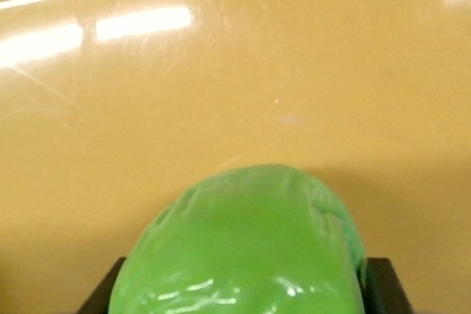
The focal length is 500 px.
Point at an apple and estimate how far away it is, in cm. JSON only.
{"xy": [241, 287], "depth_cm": 10.4}
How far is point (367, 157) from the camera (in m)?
0.187
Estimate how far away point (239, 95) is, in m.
0.189
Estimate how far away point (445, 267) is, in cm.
18.5
